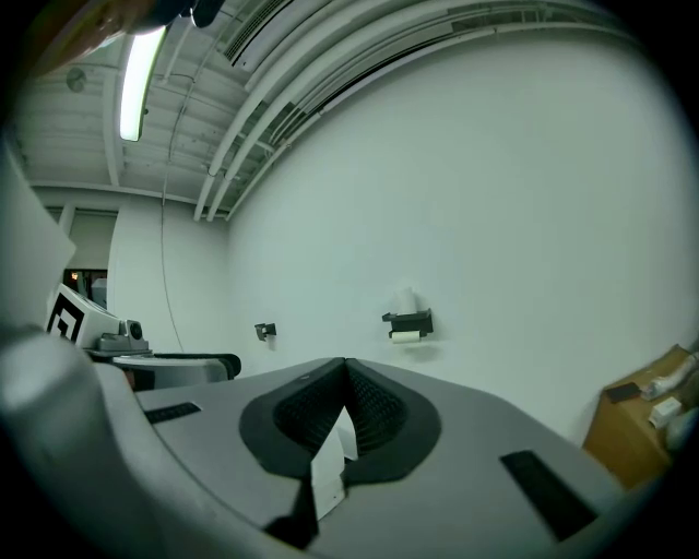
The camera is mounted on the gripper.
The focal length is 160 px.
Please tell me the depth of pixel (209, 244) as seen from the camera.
199.8 centimeters.
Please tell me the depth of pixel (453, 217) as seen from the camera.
57.8 centimeters.
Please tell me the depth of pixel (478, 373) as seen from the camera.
49.3 centimeters.
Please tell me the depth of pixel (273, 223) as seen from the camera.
135.8 centimeters.
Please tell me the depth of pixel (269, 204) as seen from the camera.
143.7 centimeters.
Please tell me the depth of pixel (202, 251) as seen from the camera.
190.4 centimeters.
